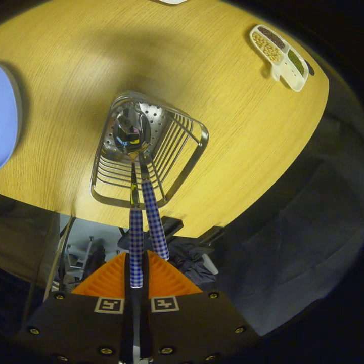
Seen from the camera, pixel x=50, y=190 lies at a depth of 0.215 m.
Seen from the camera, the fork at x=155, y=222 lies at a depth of 0.143 m.
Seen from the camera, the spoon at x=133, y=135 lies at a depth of 0.185 m.
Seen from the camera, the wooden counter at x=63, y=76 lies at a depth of 0.116 m.
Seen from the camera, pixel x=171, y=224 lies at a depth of 0.372 m.
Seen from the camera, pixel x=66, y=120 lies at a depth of 0.156 m.
